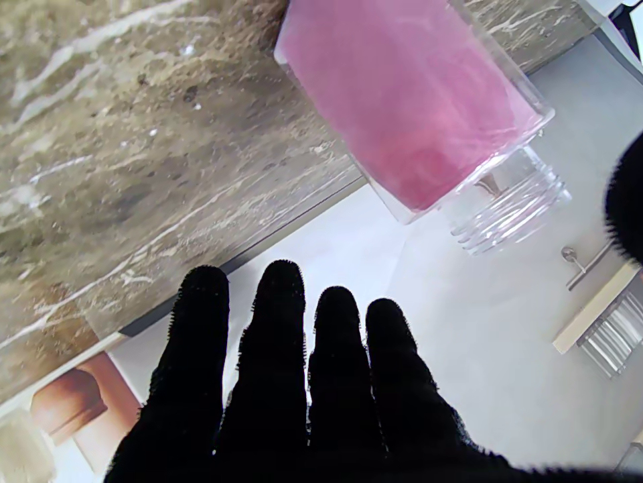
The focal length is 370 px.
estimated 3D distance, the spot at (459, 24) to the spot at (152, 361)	0.553 m
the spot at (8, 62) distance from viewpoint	0.113 m
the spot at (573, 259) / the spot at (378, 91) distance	0.726 m
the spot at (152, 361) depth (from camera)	0.533 m
